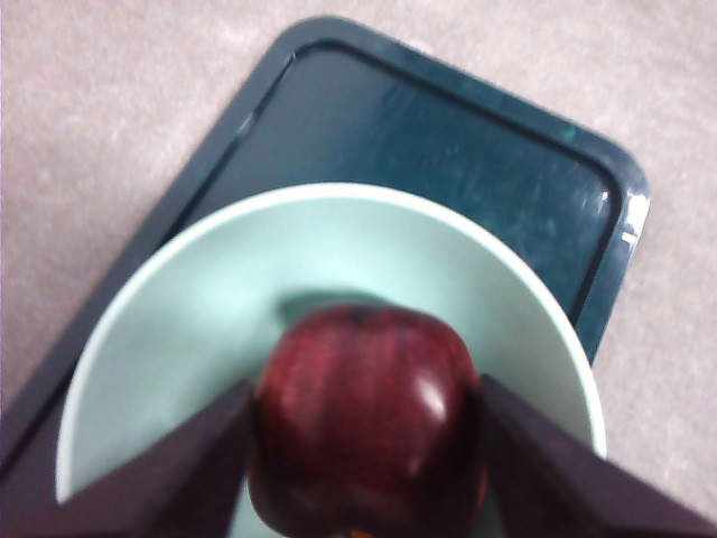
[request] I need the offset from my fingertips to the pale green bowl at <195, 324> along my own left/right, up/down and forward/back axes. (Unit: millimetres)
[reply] 52 millimeters to the left, 2 millimeters up, 31 millimeters forward
